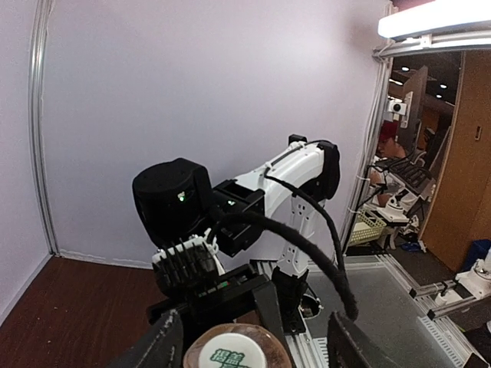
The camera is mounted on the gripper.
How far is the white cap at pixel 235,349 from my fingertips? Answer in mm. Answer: Around 14 mm, I'd say.
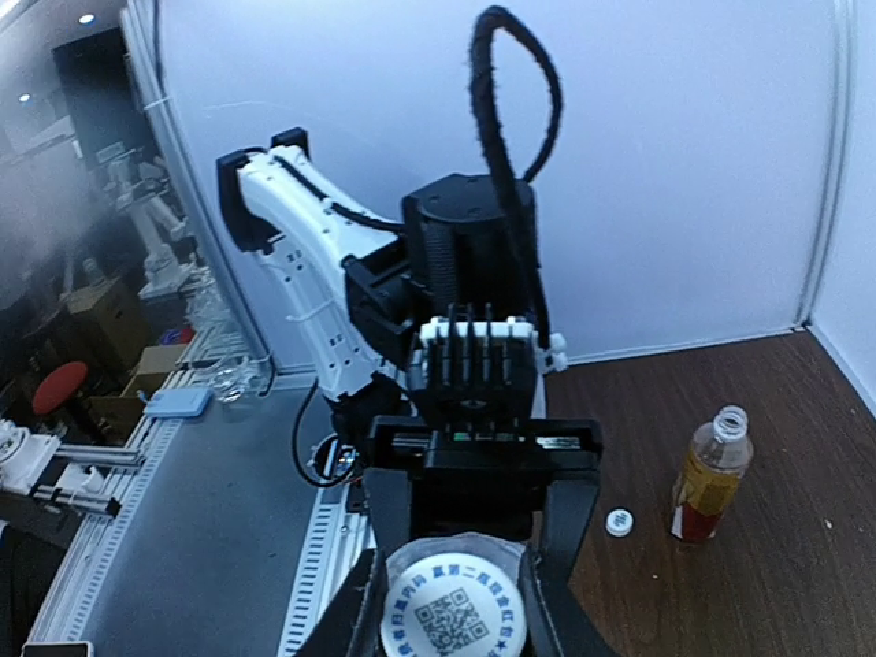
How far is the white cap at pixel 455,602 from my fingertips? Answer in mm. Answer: Around 11 mm, I'd say.
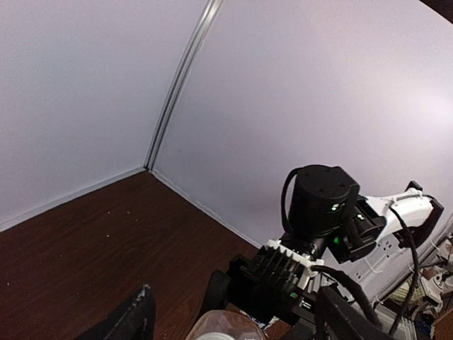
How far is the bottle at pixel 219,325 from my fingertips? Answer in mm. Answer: Around 36 mm, I'd say.
